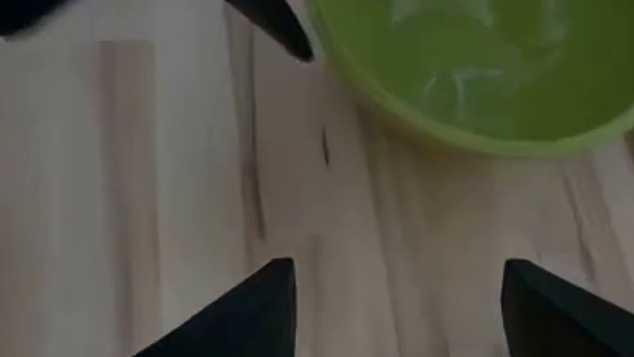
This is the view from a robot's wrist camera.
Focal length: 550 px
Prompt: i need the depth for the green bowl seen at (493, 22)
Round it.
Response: 33cm

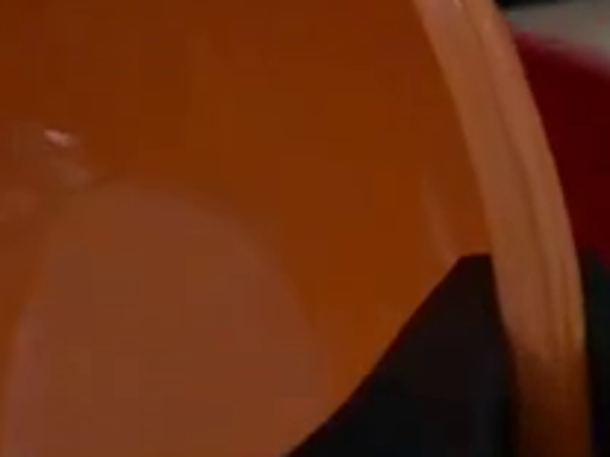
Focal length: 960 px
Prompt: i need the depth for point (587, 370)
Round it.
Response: 8cm

